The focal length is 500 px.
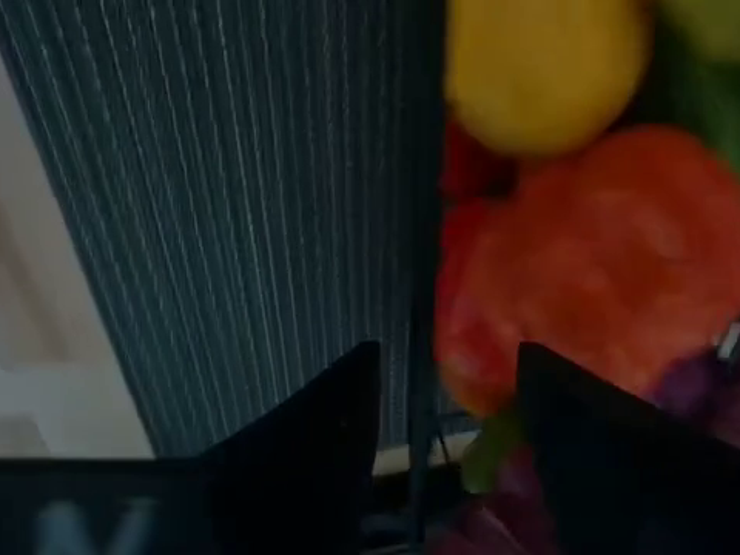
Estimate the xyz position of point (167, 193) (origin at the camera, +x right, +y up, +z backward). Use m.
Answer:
(-0.080, 0.033, -0.206)

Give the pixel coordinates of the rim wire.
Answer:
(417, 232)

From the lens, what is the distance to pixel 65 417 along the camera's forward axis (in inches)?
10.05

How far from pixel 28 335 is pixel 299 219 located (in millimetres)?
128

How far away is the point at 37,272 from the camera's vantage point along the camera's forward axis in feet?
0.702

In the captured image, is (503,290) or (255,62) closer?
(503,290)

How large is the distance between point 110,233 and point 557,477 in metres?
0.193

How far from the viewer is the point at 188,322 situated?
23.9cm

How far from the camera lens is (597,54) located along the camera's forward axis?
123mm

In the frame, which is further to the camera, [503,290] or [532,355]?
[503,290]

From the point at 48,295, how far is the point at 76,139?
0.233 feet

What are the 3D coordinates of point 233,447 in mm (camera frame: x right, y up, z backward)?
(-17, -21, -64)

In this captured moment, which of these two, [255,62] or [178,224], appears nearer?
[255,62]

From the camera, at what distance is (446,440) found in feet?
1.033

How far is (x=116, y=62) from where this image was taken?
7.03 inches

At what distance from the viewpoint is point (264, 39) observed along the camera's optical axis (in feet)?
0.596

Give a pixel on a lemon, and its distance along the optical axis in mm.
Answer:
[540,70], 126 mm

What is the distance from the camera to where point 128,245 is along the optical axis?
0.214 meters

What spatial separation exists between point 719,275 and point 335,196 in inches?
5.79

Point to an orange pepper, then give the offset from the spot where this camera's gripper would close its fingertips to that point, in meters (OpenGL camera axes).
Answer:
(609, 262), offset (0.045, 0.024, -0.021)
